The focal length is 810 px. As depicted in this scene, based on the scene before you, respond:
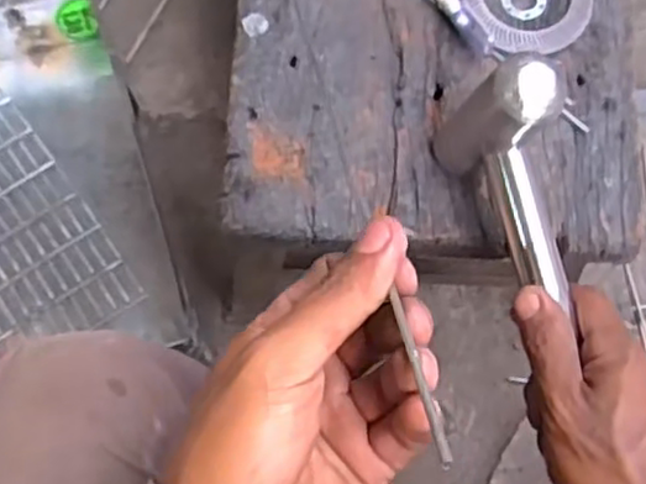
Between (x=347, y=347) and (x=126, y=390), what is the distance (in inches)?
5.06

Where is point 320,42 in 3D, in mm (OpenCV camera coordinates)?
(0, -120, 506)

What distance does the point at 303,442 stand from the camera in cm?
25.7

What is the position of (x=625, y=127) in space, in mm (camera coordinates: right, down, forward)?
(184, -68, 486)

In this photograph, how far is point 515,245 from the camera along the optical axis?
420 mm

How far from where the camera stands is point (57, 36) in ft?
2.791

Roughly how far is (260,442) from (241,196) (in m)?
0.241

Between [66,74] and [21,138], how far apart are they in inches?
5.44

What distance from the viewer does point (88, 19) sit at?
0.826 meters

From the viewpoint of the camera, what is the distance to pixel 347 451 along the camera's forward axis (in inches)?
11.45

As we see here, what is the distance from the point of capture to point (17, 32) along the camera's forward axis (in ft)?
2.762

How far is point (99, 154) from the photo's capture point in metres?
0.816

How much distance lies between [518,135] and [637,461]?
0.171 metres

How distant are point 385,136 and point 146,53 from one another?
0.561m

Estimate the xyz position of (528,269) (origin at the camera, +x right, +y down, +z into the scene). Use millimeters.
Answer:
(107, 15, 416)

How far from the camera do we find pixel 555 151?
1.584 ft

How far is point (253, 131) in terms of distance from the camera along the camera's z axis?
48.8 cm
